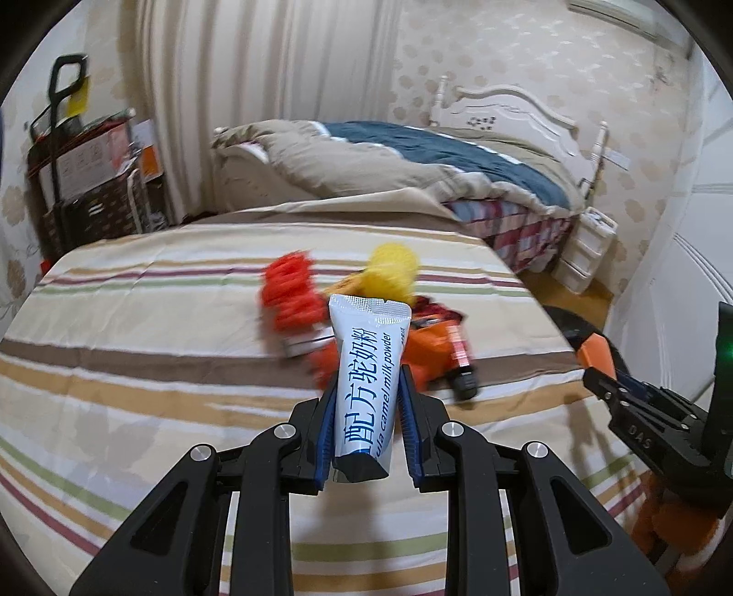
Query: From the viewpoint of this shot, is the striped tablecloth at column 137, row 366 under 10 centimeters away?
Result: No
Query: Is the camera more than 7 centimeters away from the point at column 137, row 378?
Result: Yes
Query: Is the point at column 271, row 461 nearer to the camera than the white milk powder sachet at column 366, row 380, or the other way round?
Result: The point at column 271, row 461
